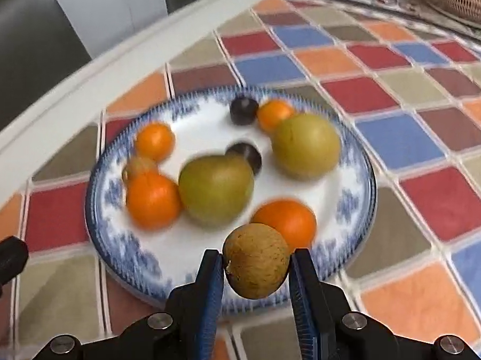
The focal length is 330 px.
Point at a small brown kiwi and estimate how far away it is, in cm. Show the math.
Pixel: (255, 250)
Opposite edges: (251, 223), (263, 298)
Size in the image = sqrt((263 - 251)^2 + (298 - 223)^2) = 76 px
Real size ≈ 2.8 cm
Distance from the camera = focal length * real size / size in the image = 330 * 2.8 / 76 = 12.2 cm
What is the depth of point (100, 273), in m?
0.20
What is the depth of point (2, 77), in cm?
54.9
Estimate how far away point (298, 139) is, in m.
0.22
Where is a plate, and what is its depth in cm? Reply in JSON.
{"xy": [151, 262], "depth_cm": 19.6}
